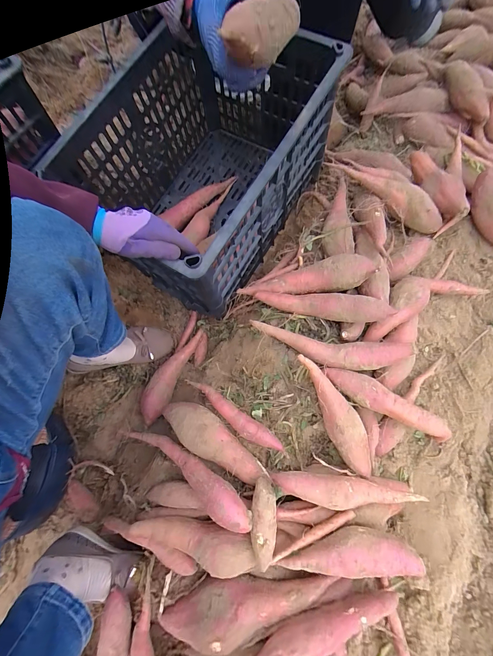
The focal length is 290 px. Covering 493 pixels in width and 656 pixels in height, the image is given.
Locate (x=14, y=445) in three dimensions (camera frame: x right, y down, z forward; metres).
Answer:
(-0.313, 0.159, 0.388)

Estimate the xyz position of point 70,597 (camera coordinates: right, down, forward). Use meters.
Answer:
(-0.243, 0.373, 0.396)

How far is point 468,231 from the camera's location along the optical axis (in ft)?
2.175

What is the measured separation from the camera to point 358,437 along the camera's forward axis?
1.501 ft

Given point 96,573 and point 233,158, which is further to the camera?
point 233,158

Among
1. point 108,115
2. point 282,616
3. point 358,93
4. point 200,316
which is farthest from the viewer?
point 358,93

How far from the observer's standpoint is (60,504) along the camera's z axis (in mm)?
577

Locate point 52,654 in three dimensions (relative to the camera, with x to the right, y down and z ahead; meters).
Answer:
(-0.232, 0.390, 0.342)

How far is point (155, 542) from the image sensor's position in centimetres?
44.2

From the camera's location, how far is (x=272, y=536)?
407 mm

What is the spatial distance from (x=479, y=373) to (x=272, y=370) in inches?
15.93

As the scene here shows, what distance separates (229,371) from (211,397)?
0.066 metres

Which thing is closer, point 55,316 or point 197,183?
point 55,316

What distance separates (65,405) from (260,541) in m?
0.492

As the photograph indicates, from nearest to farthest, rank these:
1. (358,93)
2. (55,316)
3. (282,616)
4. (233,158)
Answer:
1. (55,316)
2. (282,616)
3. (233,158)
4. (358,93)

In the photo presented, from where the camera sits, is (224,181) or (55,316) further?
(224,181)

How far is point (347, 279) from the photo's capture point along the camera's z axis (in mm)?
522

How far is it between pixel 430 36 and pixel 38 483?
63.05 inches

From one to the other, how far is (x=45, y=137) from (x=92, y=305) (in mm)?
482

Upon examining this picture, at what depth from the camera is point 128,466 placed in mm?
597

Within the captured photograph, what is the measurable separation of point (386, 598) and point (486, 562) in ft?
0.773

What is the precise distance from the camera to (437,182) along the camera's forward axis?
0.637 m

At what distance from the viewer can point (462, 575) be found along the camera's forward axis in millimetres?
463
